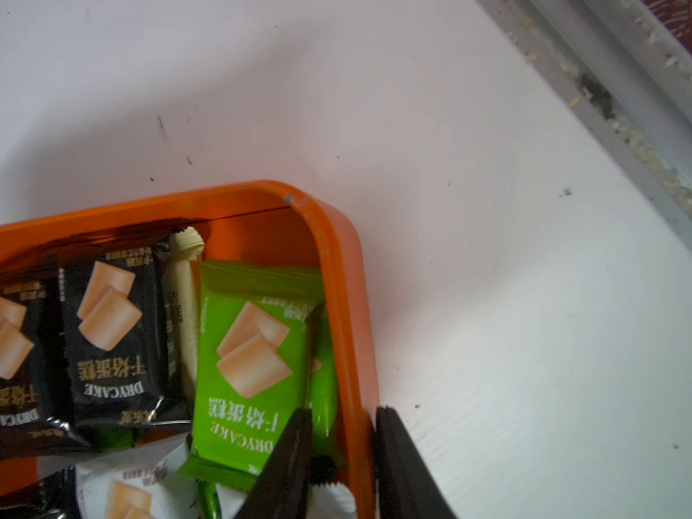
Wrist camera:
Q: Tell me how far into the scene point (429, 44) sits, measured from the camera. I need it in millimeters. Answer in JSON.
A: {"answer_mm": 122}
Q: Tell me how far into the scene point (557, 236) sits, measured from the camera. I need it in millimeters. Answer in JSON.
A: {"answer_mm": 118}
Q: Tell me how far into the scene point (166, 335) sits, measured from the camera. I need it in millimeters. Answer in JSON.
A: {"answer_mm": 106}
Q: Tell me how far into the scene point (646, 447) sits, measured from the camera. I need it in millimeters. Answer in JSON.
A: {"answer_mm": 116}
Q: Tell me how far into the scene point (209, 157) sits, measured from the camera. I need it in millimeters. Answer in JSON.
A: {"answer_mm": 138}
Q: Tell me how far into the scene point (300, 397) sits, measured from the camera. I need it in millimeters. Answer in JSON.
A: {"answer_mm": 95}
